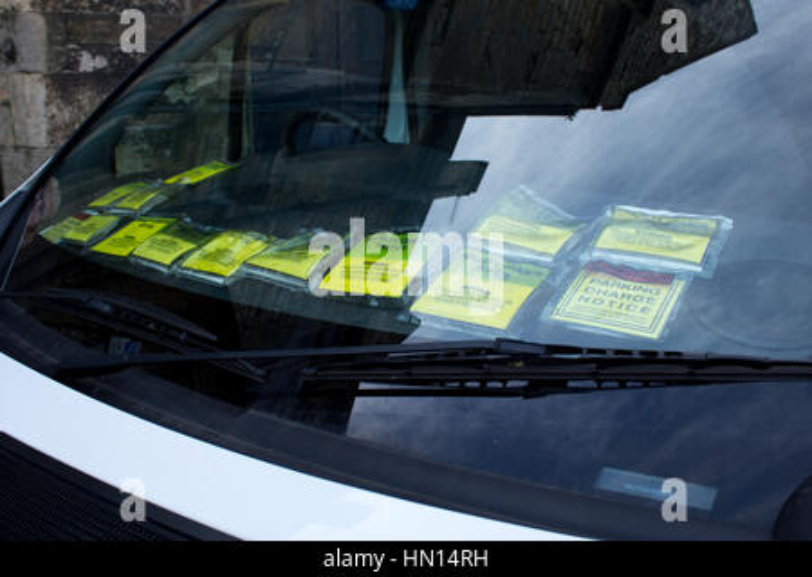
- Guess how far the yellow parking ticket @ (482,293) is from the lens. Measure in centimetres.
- around 131.4 cm
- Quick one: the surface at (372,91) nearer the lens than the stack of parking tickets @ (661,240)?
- nope
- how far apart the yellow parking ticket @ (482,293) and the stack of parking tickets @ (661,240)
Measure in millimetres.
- around 185 mm
